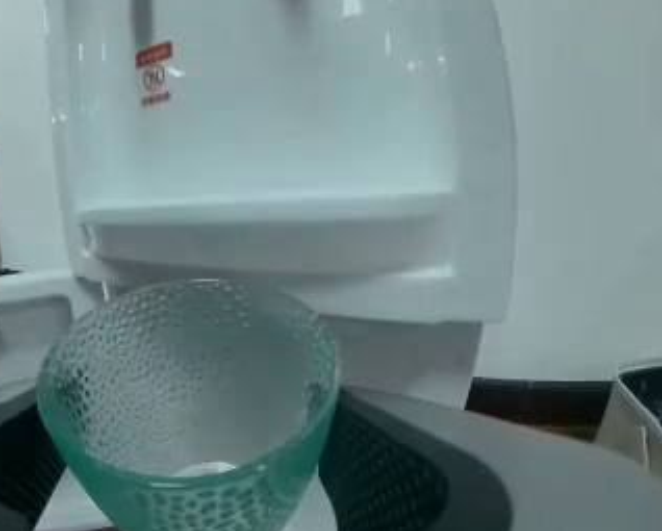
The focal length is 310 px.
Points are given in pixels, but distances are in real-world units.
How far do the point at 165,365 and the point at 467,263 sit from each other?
0.127m

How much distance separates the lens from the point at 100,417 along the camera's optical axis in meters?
0.069

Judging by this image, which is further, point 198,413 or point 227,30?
point 227,30

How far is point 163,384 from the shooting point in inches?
3.44

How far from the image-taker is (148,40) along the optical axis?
0.531 ft

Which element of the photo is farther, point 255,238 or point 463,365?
point 463,365

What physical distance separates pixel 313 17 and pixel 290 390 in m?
0.179

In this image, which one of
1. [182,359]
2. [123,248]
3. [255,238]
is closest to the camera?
[182,359]

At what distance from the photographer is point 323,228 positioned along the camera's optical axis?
0.134m

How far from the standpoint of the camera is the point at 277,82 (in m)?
0.160

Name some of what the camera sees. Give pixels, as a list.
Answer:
- teal dimpled glass cup (188,409)

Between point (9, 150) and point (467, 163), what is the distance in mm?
851

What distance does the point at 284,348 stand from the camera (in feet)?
0.301

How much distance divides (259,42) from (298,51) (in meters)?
0.026

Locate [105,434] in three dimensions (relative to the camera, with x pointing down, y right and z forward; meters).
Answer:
(0.053, -0.061, 0.070)

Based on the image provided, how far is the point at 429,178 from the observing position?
14.6cm

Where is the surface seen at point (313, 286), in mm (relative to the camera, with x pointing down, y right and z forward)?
(10, -8, 157)

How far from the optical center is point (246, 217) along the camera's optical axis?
13.6 centimetres
